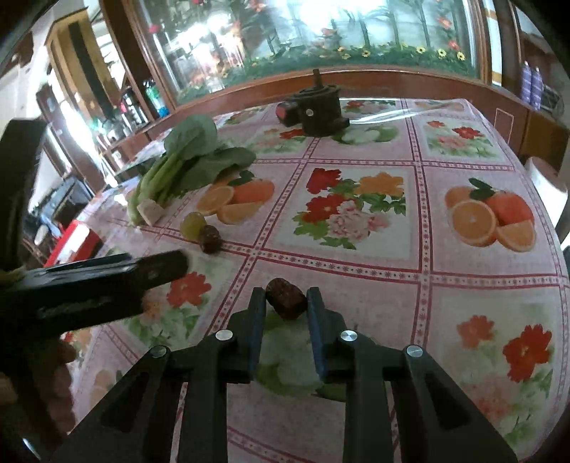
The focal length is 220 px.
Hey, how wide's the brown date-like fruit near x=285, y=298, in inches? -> 0.7in
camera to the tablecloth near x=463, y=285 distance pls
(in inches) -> 3.8in
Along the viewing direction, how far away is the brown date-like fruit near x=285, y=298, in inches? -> 4.7in
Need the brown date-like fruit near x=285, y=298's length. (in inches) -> 1.0in
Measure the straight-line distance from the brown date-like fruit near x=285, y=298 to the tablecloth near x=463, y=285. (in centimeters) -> 10.8cm
